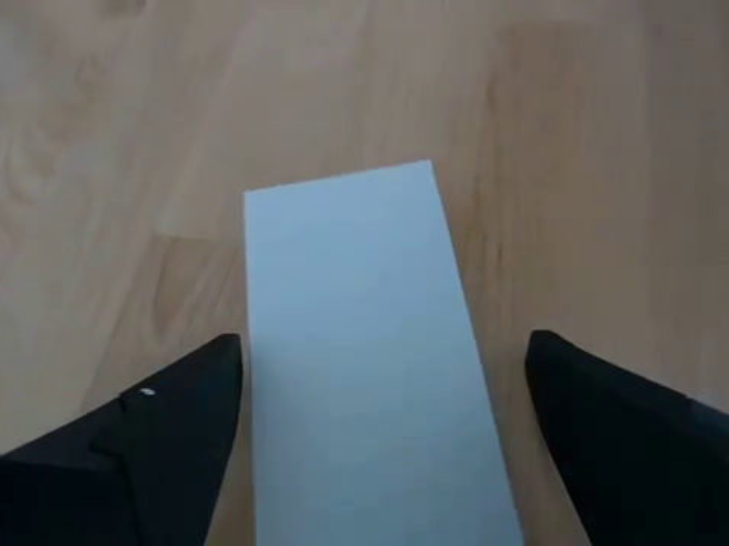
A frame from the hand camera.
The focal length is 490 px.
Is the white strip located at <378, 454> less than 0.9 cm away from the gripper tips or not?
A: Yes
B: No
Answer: B: No
